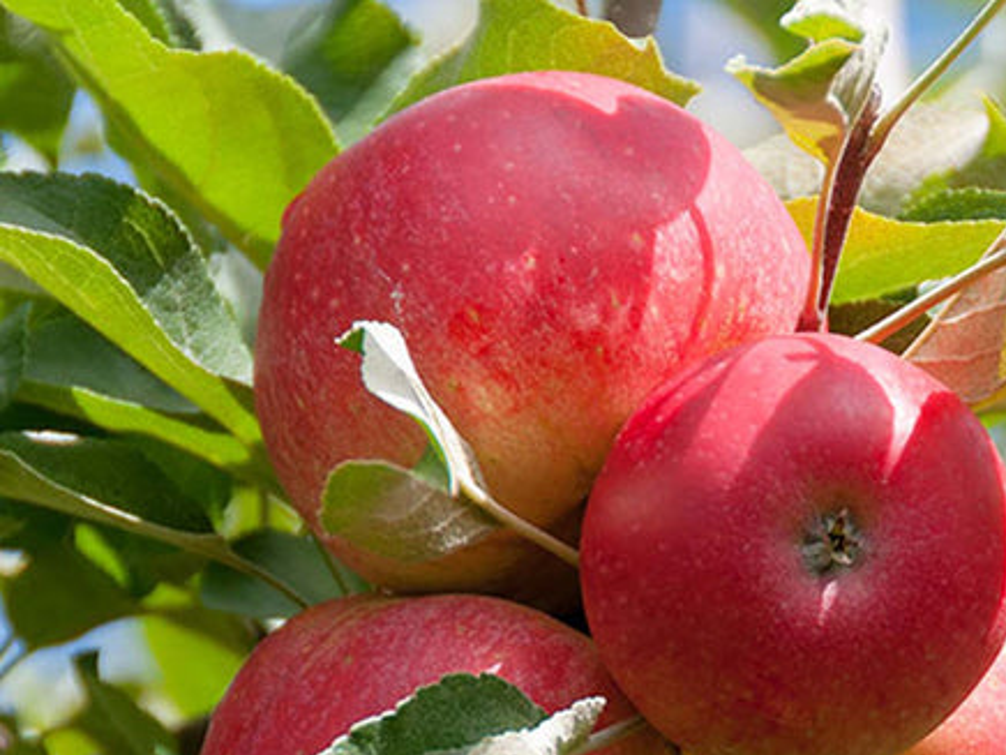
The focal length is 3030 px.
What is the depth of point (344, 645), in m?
0.441
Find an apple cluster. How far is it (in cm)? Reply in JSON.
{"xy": [681, 613], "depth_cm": 40.3}
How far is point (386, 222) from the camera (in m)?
0.438
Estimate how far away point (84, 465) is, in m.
0.508
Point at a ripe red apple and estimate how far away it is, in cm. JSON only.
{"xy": [515, 289], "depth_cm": 42.9}
